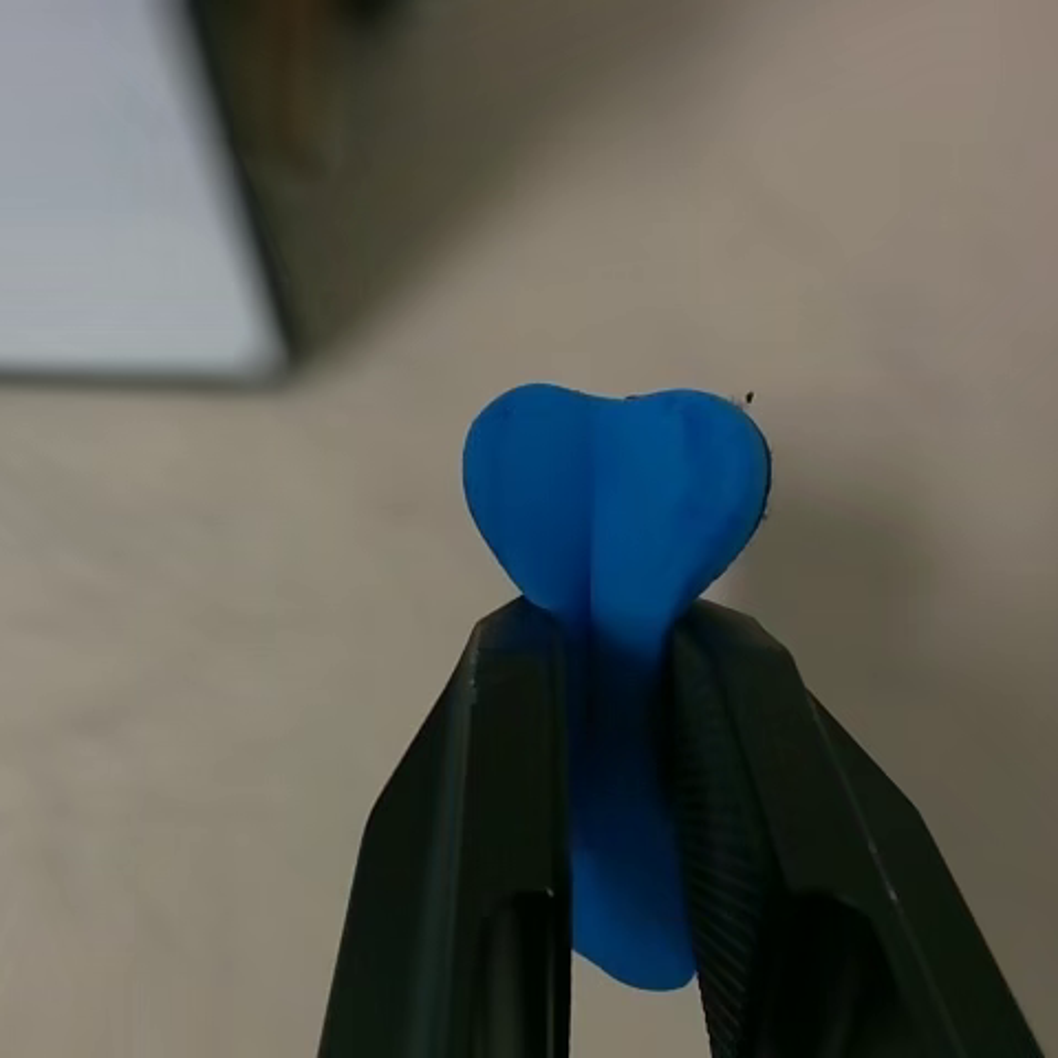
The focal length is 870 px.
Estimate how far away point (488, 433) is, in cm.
9.2
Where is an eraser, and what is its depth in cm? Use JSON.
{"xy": [620, 501], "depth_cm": 8.8}
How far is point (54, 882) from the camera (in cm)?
15.5
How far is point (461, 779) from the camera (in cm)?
6.5
